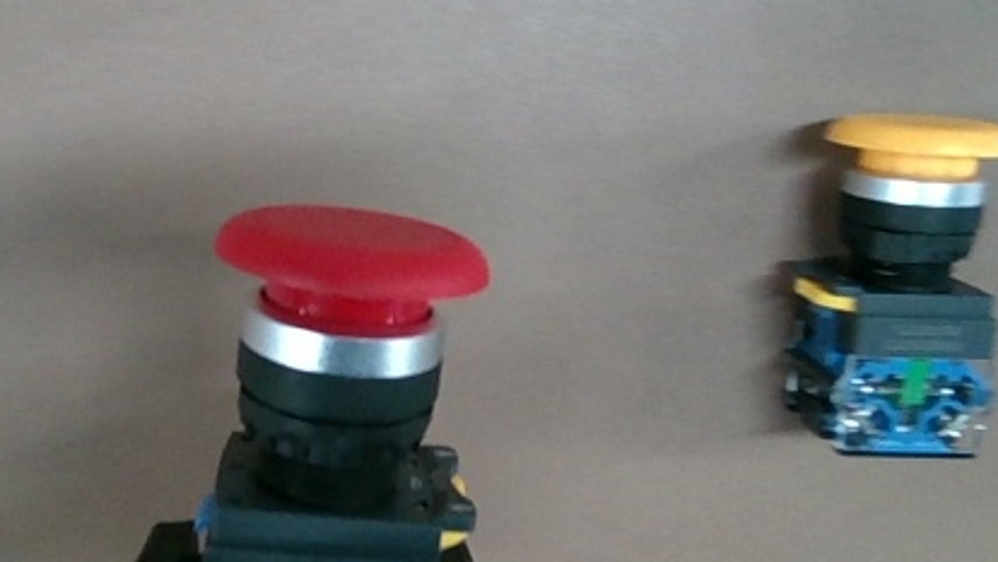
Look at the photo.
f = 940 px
I need the actual distance from the yellow button at column 924, row 148 to the red cap at column 345, row 268, not the on-screen one. Use cm. Answer in JSON.
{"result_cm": 15.0}
